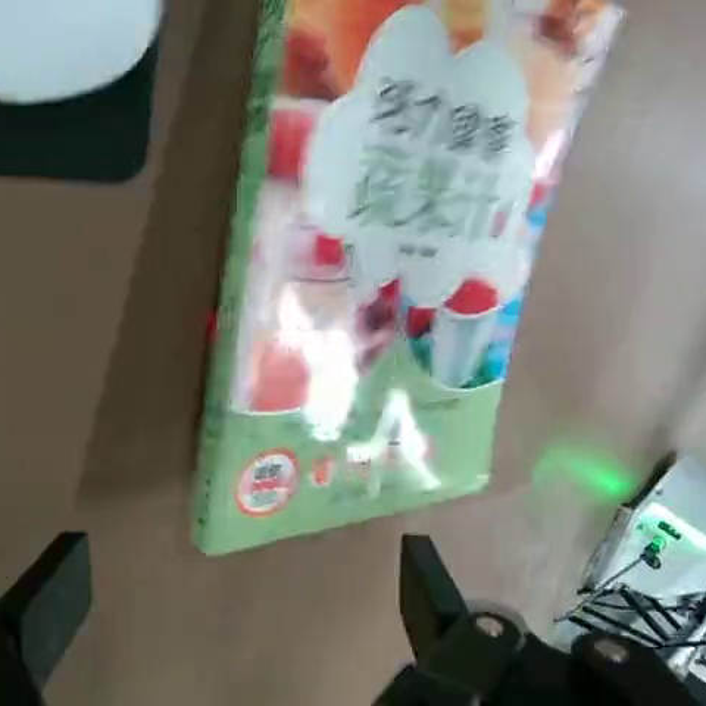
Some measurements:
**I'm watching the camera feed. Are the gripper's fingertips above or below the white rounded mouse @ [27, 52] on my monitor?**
Below

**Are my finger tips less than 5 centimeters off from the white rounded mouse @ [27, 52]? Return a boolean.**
False

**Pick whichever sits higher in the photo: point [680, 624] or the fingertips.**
The fingertips

